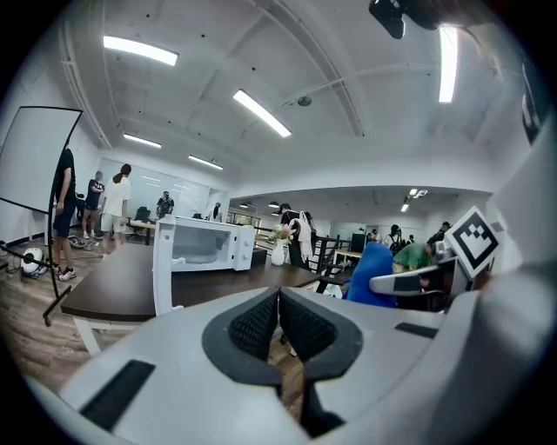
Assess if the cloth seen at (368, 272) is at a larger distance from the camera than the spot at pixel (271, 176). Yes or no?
no
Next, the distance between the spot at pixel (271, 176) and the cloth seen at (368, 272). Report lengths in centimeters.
approximately 452.1 centimeters
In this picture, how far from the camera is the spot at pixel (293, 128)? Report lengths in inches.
approximately 122.8 inches
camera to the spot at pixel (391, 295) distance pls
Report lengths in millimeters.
approximately 140 millimeters
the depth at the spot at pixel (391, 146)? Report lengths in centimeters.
approximately 211.9 centimeters
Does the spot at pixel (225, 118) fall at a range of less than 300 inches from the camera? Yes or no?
yes
